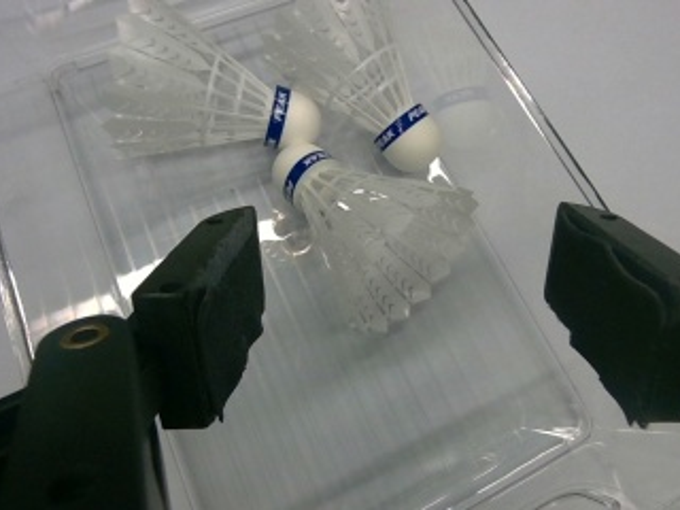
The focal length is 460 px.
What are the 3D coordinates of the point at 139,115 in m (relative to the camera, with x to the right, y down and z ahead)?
(-0.072, -0.050, 0.172)

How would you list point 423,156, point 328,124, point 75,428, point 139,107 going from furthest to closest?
point 328,124
point 423,156
point 139,107
point 75,428

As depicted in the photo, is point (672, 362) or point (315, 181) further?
point (315, 181)

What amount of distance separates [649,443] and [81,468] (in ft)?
0.67

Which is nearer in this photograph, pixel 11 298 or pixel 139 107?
pixel 139 107

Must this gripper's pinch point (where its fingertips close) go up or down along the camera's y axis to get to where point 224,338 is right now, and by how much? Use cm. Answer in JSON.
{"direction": "down", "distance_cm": 2.0}

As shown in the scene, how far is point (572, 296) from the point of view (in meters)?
0.09

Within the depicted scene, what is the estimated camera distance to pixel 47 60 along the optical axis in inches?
9.17

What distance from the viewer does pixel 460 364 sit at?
18.7cm

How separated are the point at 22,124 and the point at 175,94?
10.0 centimetres

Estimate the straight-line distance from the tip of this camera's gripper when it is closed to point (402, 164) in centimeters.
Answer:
9.4

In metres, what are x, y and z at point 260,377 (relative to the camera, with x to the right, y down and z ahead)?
(-0.031, 0.049, 0.186)

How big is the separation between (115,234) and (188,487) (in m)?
0.11

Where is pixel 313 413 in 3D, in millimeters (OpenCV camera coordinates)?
(-10, 62, 181)

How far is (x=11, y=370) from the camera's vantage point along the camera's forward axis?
18.8cm

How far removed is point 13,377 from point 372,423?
141 mm

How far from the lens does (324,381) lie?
18.5cm

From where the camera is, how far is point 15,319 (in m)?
0.19

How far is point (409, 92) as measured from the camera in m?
0.19

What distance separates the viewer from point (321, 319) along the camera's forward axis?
193mm

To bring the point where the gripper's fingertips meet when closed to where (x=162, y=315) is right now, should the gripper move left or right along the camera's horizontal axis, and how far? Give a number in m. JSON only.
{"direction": "left", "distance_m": 0.040}

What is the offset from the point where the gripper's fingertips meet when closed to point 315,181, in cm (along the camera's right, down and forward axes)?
(-2.2, -2.3, 6.9)

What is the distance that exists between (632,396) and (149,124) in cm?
17.3

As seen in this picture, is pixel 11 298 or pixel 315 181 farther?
pixel 11 298

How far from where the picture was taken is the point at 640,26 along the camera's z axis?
243 millimetres

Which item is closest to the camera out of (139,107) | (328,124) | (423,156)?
(139,107)
